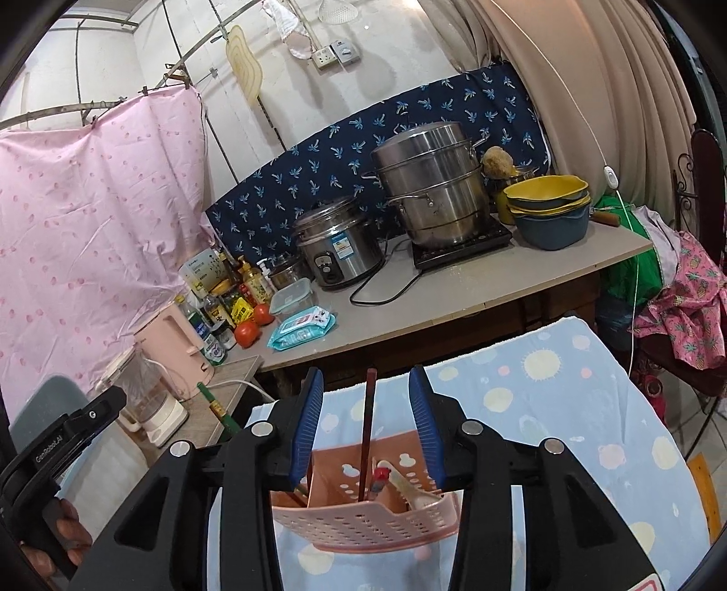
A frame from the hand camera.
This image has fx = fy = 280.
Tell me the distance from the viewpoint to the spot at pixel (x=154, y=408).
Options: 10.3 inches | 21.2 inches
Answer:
21.2 inches
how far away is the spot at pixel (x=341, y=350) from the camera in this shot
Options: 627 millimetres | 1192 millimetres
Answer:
627 millimetres
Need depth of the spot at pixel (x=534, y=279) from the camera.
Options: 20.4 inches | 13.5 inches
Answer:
20.4 inches
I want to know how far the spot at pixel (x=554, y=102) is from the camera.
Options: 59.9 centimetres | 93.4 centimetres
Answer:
59.9 centimetres
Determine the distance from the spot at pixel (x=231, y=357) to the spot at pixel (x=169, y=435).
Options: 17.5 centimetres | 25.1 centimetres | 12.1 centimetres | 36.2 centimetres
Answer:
36.2 centimetres
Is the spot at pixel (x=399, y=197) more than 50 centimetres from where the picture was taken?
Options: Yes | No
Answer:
Yes
